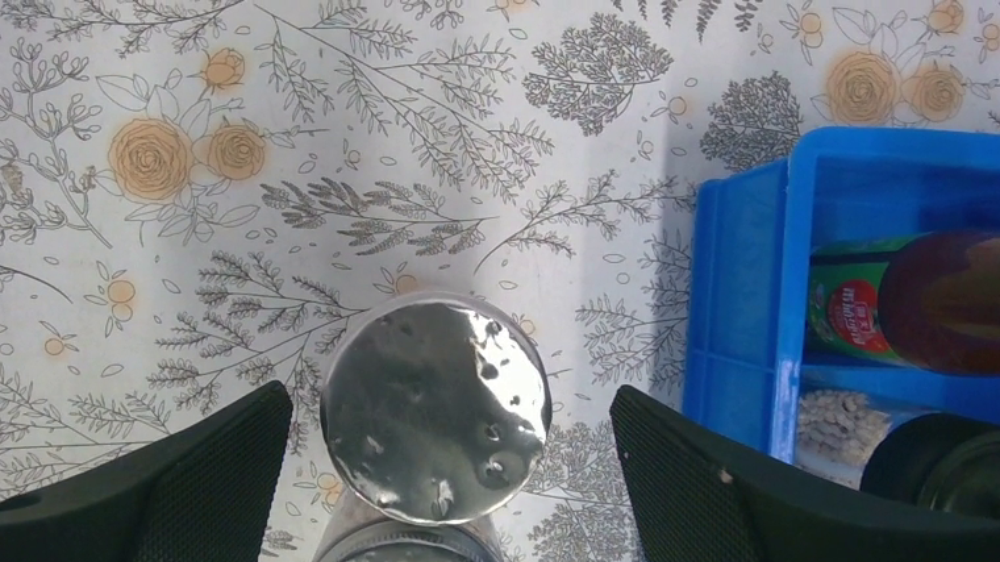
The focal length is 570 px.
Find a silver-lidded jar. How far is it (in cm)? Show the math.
Location: (436, 394)
Edges: (436, 292), (436, 524)
Size in the image = 524 - 292 = 232 px
Actual size ≈ 5.6 cm
Depth = focal length × actual size / size in the image = 570 × 5.6 / 232 = 13.8 cm
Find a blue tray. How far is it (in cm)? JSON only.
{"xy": [870, 183], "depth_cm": 24.4}
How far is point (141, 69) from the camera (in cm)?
26.6
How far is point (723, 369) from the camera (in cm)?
25.6
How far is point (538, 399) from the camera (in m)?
0.137
